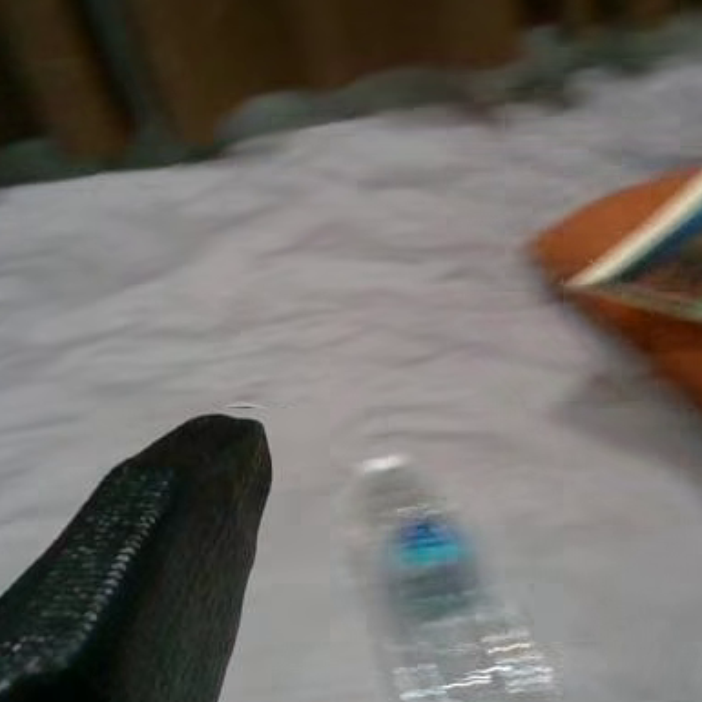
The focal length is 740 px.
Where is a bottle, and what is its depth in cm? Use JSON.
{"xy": [442, 626], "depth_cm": 41.4}
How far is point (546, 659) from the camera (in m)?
0.42
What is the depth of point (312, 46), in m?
0.95
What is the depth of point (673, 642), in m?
0.42
